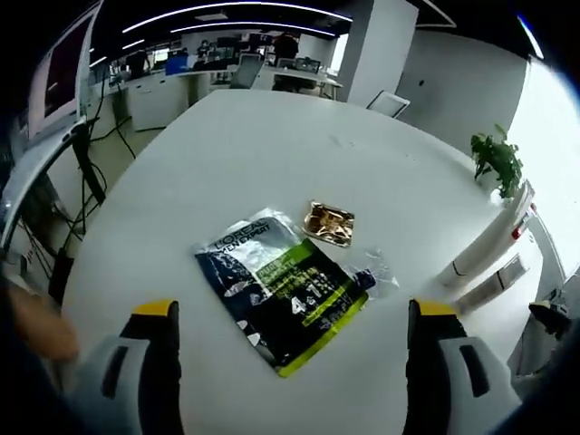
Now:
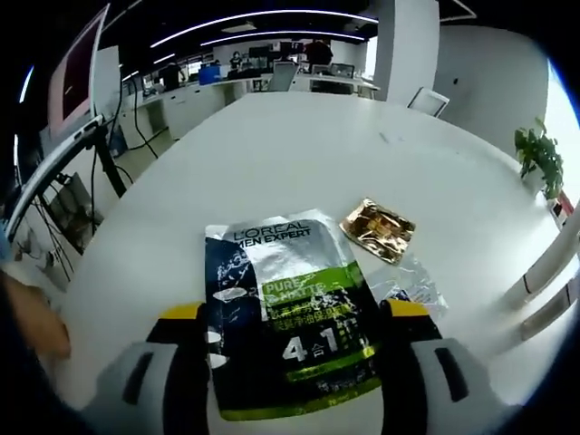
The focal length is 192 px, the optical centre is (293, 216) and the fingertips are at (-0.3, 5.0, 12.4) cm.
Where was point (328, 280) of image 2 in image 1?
[296, 255]
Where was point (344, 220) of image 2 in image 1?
[303, 223]
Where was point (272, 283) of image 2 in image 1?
[261, 269]
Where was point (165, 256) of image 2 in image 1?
[158, 253]
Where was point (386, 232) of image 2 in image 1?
[335, 224]
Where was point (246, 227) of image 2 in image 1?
[222, 236]
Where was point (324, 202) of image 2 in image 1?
[283, 204]
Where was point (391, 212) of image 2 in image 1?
[334, 208]
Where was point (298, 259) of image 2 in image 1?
[270, 248]
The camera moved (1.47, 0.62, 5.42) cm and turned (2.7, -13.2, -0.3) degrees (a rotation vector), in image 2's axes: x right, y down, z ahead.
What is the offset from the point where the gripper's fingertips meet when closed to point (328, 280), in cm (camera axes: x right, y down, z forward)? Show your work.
Same point in image 1: (296, 255)
Lens distortion: too large to triangulate
Estimated depth ≈ 13.1 cm
Right of the camera ≈ 2.5 cm
Down from the camera ≈ 4.6 cm
From the fingertips = (right, down, depth) - fingertips = (2.5, 4.6, 13.1) - (-0.3, 5.0, 12.4) = (2.8, -0.4, 0.7) cm
Between the fingers? maybe
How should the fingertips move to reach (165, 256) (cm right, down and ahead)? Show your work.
Same point in image 1: (158, 253)
Lens distortion: noticeable, but triangulation still works here
Corrected for the turn = (158, 253) rotated by (-2.7, 13.2, 0.3) degrees = (215, 257)
Disparity in x = 215 - 165 = 50 px
Pixels from centre = 215 - 293 = -78 px
Depth = (focal length × move right - pixels from centre × move ahead) / disparity = (192 × 1.47 - (-78) × 5.42) / 50 = (282.24 - (-422.76)) / 50 = 705 / 50 = 14.1 cm
Right of the camera ≈ -11.5 cm
Down from the camera ≈ 3.5 cm
From the fingertips = (right, down, depth) - fingertips = (-11.5, 3.5, 14.1) - (-0.3, 5.0, 12.4) = (-11.2, -1.5, 1.7) cm
Between the fingers? no
